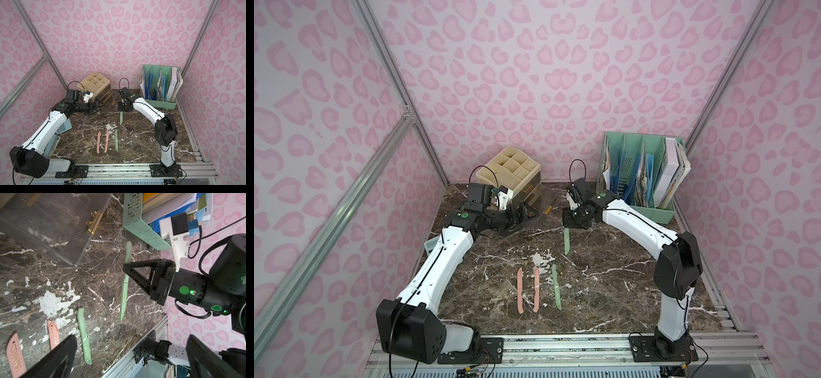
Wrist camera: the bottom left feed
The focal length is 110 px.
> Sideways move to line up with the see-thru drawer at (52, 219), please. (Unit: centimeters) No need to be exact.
left: 18 cm
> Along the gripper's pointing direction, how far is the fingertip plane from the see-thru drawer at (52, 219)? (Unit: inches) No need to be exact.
9 in
